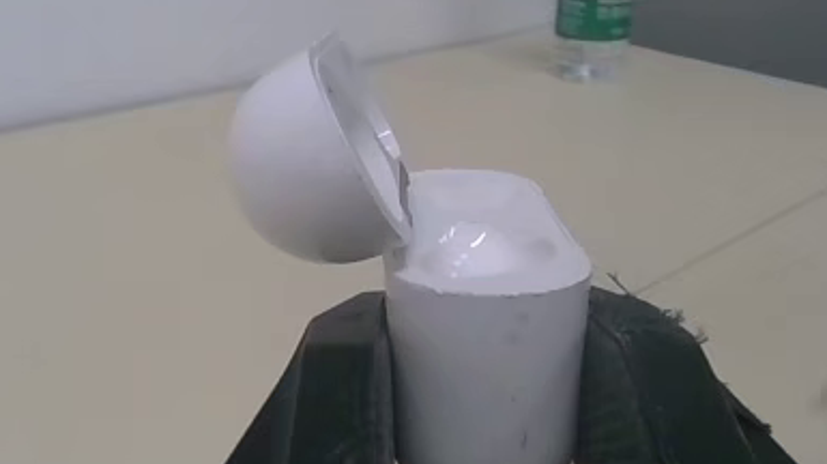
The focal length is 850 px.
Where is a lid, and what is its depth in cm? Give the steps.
Position in the image: (318, 172)
Edges: (269, 73), (362, 258)
Size in pixels = sqrt((362 - 269)**2 + (258 - 73)**2) = 207 px
Real size ~ 2.0 cm
Depth = focal length * real size / size in pixels = 850 * 2.0 / 207 = 8.2 cm
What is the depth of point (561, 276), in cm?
7.9
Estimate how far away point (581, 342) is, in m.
0.082
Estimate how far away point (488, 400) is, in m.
0.079
